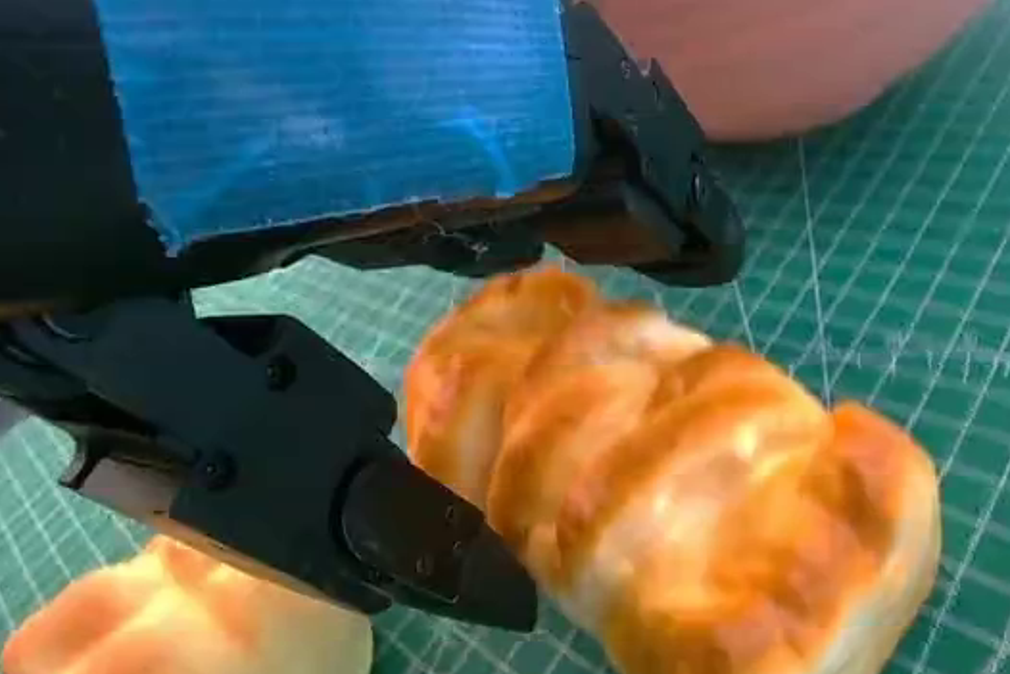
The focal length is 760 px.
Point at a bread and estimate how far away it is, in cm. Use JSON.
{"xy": [740, 534], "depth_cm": 11.1}
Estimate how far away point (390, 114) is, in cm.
6.7
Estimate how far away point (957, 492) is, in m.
0.137
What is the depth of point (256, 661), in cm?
13.3
